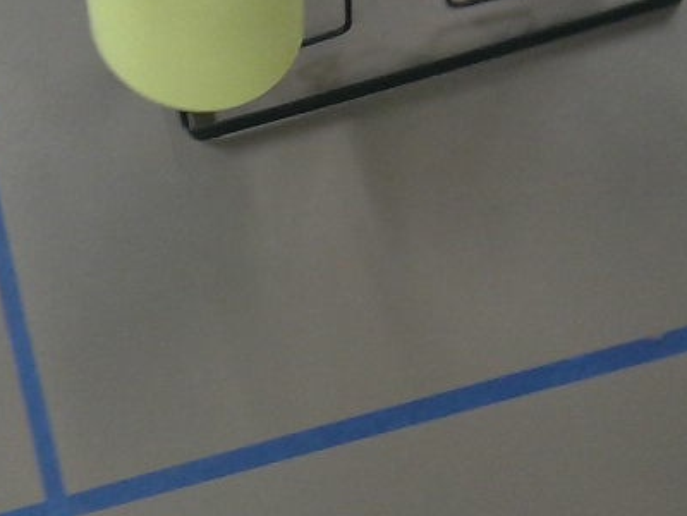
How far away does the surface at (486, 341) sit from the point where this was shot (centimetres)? Estimated at 33.8 cm.
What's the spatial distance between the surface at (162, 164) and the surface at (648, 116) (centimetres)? About 21.8 cm.
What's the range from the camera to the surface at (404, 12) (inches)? Looks like 14.4 in.
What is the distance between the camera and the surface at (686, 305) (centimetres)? It's 32.8 cm away.
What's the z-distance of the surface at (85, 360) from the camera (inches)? About 14.4 in from the camera.
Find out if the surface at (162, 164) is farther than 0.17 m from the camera Yes
